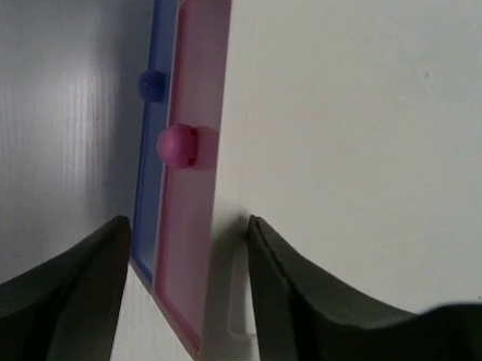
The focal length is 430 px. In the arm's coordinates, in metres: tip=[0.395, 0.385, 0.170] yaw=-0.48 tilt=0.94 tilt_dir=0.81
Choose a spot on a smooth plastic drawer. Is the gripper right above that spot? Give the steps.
Smooth plastic drawer: pixel (190, 260)
Where the gripper would land: (184, 224)
Error right in the picture: about 0.004 m
Error up in the picture: about -0.014 m
Picture right, in the arm's axes = (cos(yaw), sin(yaw)) = (cos(-0.48), sin(-0.48)) = (0.887, -0.462)
Picture up, in the arm's axes = (-sin(yaw), cos(yaw)) = (0.462, 0.887)
Move = error right * picture right + error up * picture up = 0.004 * (0.887, -0.462) + (-0.014) * (0.462, 0.887) = (-0.003, -0.014) m
Target = tip + move = (0.395, 0.385) + (-0.003, -0.014) = (0.392, 0.371) m
Distance to move = sqrt((-0.003)^2 + (-0.014)^2) = 0.014 m
Lined up (within 0.02 m)? 0.014 < 0.02, so yes
